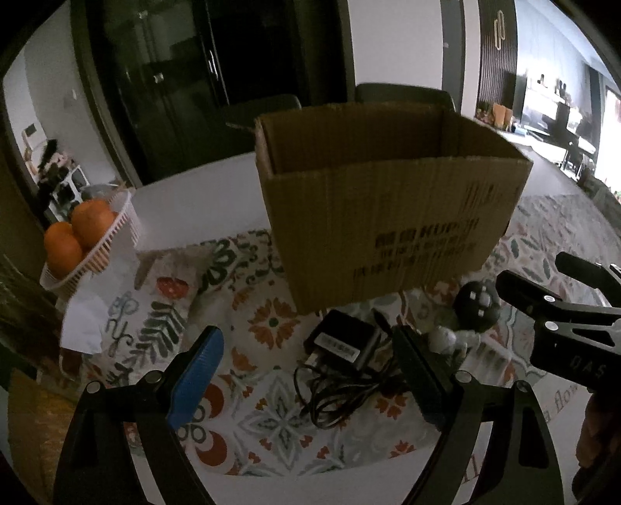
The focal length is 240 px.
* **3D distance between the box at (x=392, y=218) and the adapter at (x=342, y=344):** 4.0 inches
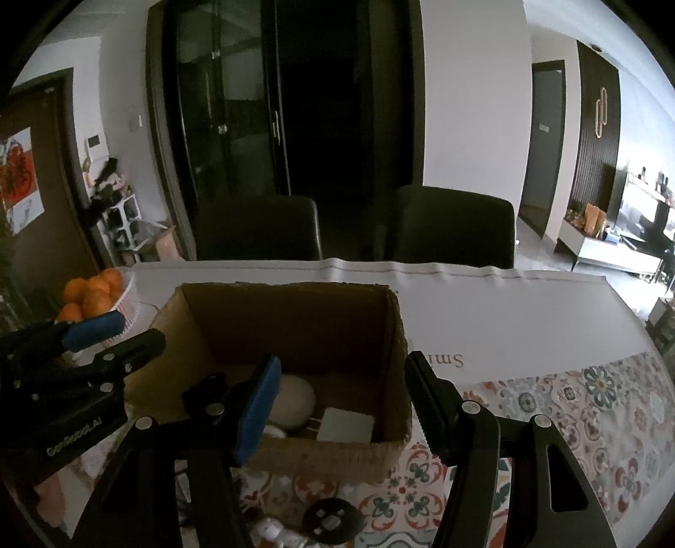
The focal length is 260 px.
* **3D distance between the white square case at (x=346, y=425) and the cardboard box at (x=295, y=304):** 5.4 inches
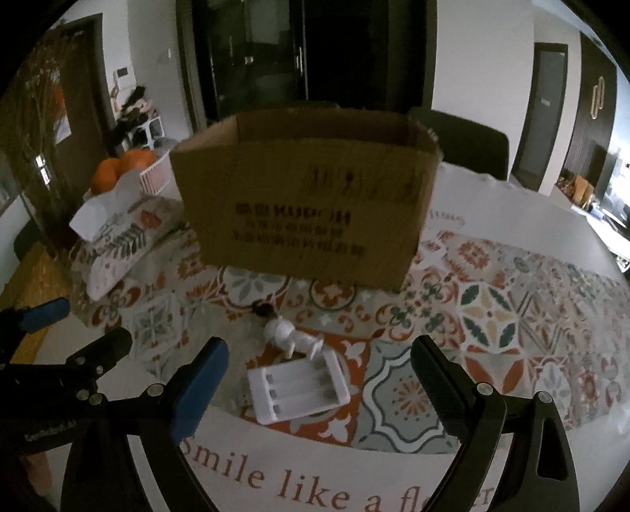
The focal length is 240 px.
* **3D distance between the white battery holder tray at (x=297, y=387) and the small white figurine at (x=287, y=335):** 1.8 inches
